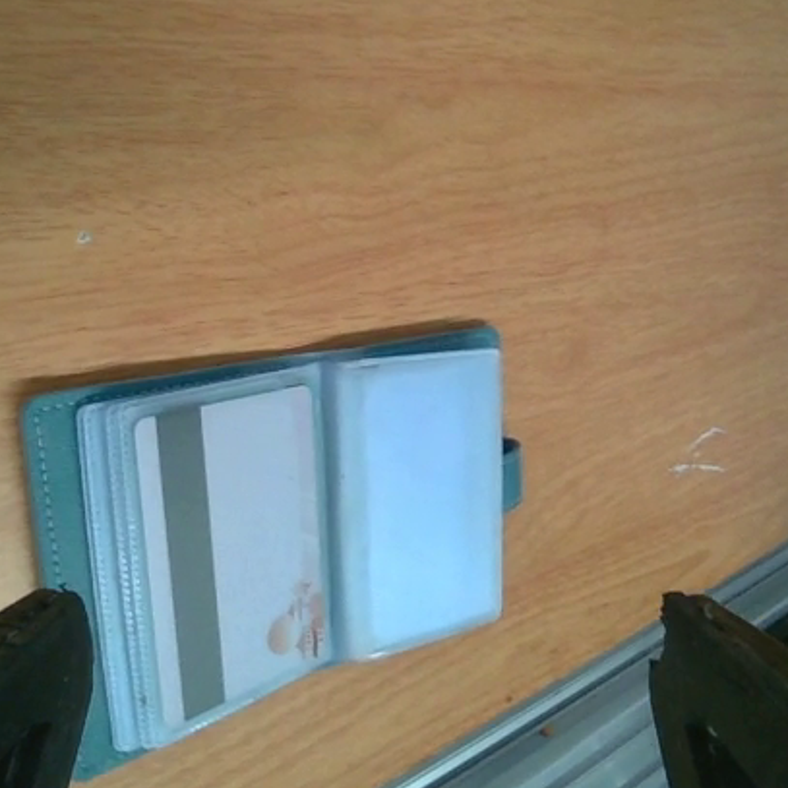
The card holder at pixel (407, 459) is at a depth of 9.3 inches.
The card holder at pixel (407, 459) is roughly 3.8 inches across.
